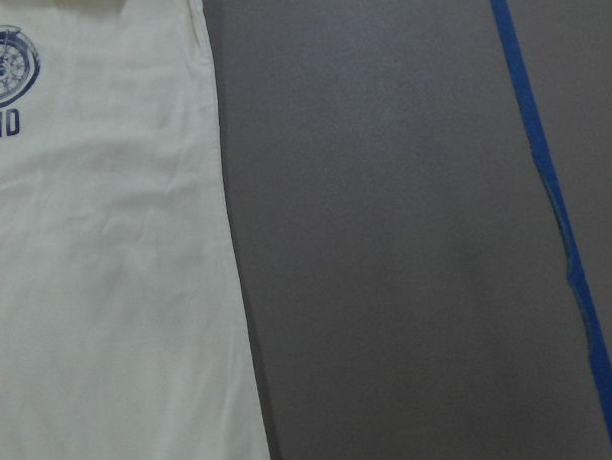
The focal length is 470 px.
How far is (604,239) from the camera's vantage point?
0.791 feet

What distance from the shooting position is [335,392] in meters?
0.229

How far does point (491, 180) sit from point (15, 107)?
27.9cm

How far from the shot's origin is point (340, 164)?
0.850 ft

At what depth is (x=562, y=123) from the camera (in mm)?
259

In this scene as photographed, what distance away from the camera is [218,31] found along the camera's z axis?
11.23 inches

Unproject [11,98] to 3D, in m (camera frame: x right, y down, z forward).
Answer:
(-0.177, -0.079, 0.281)

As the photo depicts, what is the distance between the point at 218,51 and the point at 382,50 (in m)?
0.099

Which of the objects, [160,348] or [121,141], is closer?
[160,348]

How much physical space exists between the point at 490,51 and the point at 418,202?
10.3 cm

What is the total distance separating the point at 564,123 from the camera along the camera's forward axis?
259mm

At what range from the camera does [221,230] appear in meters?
0.252

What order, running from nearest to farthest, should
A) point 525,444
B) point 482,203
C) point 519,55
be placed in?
point 525,444 < point 482,203 < point 519,55

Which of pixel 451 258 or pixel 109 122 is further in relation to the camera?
pixel 109 122

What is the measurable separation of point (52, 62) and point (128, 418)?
0.214 metres

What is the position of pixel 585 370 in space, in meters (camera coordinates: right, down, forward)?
(0.136, 0.068, 0.225)

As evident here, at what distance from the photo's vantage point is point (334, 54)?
27.7 centimetres

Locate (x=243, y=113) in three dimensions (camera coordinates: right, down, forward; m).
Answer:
(-0.036, -0.068, 0.270)

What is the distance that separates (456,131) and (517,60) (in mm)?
59

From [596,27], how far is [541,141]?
3.30 inches

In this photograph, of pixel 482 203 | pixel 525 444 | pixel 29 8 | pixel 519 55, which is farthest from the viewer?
pixel 29 8

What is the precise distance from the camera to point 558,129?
0.258 meters

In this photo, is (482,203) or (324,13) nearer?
(482,203)
